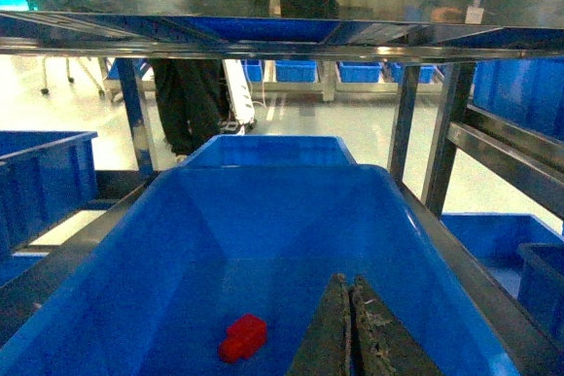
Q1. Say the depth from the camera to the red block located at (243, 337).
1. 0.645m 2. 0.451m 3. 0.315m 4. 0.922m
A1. 2

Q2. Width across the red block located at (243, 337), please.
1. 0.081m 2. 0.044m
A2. 2

